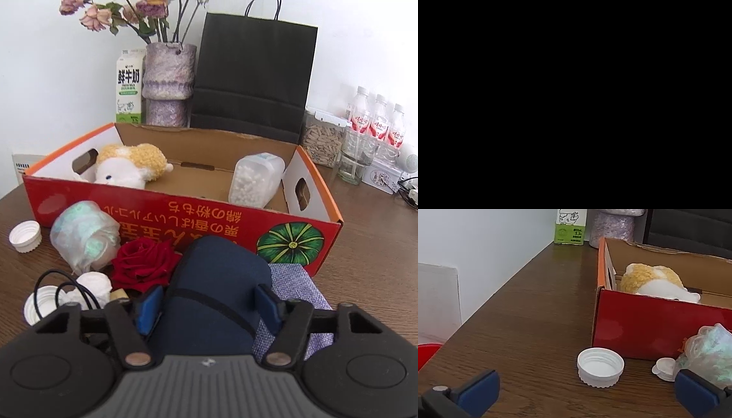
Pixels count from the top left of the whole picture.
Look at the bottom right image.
The brown table near <524, 315> and the small white lid near <665, 369>: which one is nearer to the camera? Use a full sentence.
Between the small white lid near <665, 369> and the brown table near <524, 315>, the nearer to the camera turns out to be the small white lid.
Tell me the distance from the viewpoint to the plush toy near <655, 282>. Use inches. No need to be exact. Use a full sentence.
The depth at the plush toy near <655, 282> is 13 inches.
Is the white cap near <600, 367> more than 0.8 inches wide, edge to edge? (Y/N)
Y
